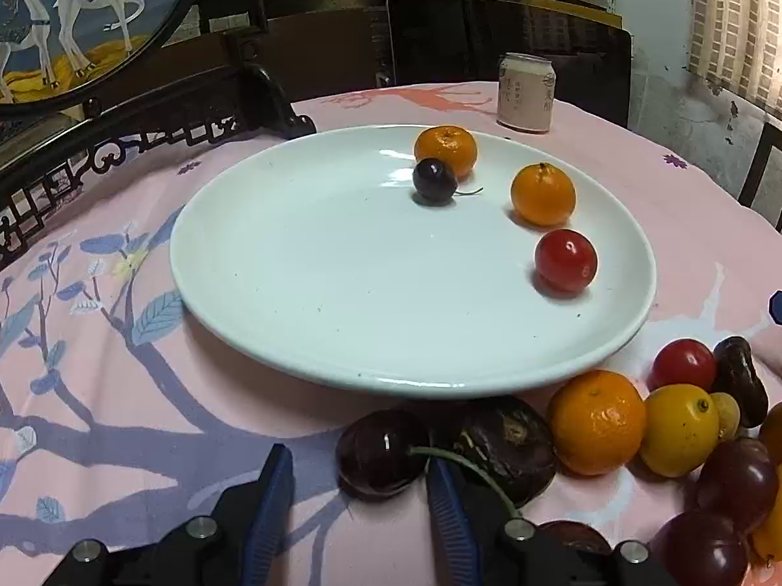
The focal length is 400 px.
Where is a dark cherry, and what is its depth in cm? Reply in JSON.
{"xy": [381, 462], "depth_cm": 11.4}
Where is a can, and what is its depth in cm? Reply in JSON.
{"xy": [525, 92], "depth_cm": 33.7}
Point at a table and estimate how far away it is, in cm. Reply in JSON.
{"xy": [34, 343], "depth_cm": 19.4}
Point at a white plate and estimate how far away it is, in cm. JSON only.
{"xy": [307, 278], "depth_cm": 19.4}
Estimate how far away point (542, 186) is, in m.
0.20
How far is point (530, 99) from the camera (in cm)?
34.0
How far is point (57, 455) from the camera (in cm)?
14.0
